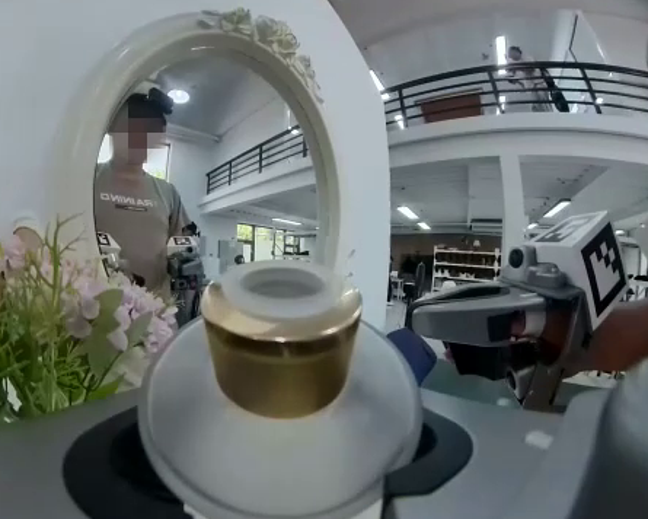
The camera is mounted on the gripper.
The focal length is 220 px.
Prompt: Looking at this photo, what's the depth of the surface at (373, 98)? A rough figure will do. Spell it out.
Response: Ninety-three centimetres

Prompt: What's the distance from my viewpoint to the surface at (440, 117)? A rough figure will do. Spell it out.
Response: Two hundred fifty-five centimetres

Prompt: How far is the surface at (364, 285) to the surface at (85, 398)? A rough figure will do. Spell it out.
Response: Seventy-one centimetres

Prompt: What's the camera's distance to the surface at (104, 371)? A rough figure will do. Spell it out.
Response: Ten centimetres

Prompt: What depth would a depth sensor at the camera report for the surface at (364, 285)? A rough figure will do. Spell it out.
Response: Seventy-two centimetres

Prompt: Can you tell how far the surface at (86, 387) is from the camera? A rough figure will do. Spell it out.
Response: Nine centimetres

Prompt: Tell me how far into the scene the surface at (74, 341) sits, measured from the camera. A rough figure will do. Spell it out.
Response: Eight centimetres

